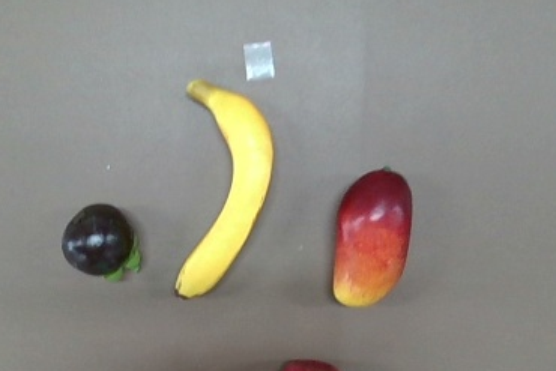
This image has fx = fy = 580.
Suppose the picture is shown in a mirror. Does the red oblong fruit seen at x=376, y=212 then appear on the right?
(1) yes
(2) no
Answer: (2)
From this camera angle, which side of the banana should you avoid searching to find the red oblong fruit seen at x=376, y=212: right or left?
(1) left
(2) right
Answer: (1)
